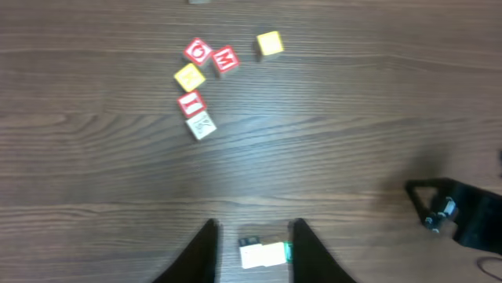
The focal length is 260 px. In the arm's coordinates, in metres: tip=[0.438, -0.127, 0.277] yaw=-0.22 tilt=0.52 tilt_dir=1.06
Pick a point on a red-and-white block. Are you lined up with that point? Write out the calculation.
Red-and-white block: pixel (190, 101)
Going straight down, the gripper lands at: (219, 171)
Error right in the picture ≈ -0.041 m
Error up in the picture ≈ 0.095 m
Picture right, in the arm's axes = (cos(yaw), sin(yaw)) = (cos(-0.22), sin(-0.22)) = (0.976, -0.218)
Picture up, in the arm's axes = (-sin(yaw), cos(yaw)) = (0.218, 0.976)
Move = error right × picture right + error up × picture up = -0.041 × (0.976, -0.218) + 0.095 × (0.218, 0.976) = (-0.019, 0.102) m
New position = tip + move = (0.438, -0.127) + (-0.019, 0.102) = (0.419, -0.025) m
Distance to move = √((-0.019)² + 0.102²) = 0.104 m
Lined up (within 0.02 m)? 0.104 ≥ 0.02, so no
